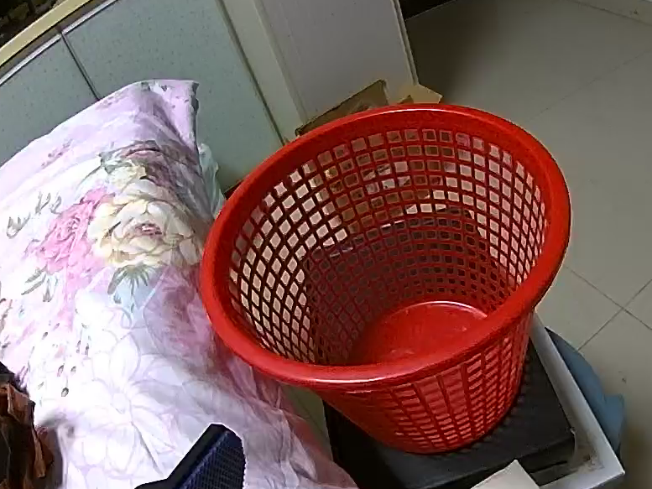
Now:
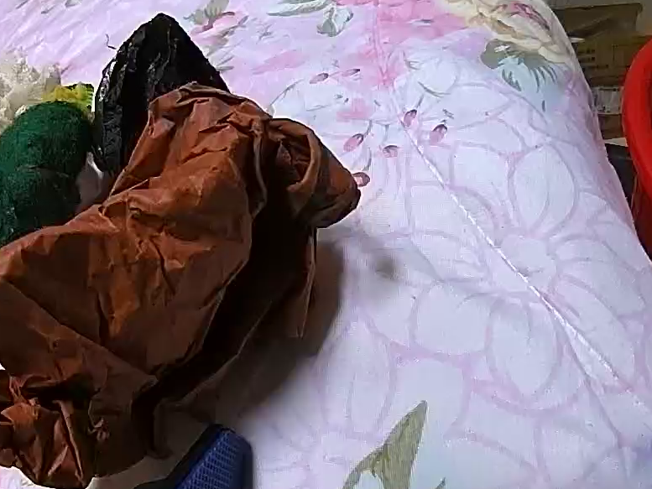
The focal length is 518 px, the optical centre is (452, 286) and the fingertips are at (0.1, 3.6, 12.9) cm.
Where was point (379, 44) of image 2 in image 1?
[67, 299]
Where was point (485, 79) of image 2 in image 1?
[105, 305]
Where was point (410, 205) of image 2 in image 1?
[79, 396]
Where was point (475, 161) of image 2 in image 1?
[98, 361]
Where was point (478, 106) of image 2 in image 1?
[100, 326]
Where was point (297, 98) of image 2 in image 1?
[37, 354]
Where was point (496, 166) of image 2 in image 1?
[105, 360]
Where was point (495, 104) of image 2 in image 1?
[107, 321]
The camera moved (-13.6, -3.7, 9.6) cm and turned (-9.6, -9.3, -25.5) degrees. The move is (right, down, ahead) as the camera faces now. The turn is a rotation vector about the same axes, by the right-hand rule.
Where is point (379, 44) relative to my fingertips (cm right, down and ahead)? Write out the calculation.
In image 1: (67, 299)
Lens distortion: too large to triangulate
Estimated depth ≈ 17.8 cm
Right of the camera ≈ -2.7 cm
Down from the camera ≈ -9.1 cm
From the fingertips = (right, down, depth) - fingertips = (-2.7, -9.1, 17.8) - (0.1, 3.6, 12.9) = (-2.8, -12.7, 4.9) cm
Between the fingers? no
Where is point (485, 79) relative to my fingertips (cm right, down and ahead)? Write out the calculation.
In image 1: (105, 305)
Lens distortion: too large to triangulate
Estimated depth ≈ 15.8 cm
Right of the camera ≈ 1.1 cm
Down from the camera ≈ -6.7 cm
From the fingertips = (right, down, depth) - fingertips = (1.1, -6.7, 15.8) - (0.1, 3.6, 12.9) = (1.0, -10.3, 2.9) cm
Between the fingers? no
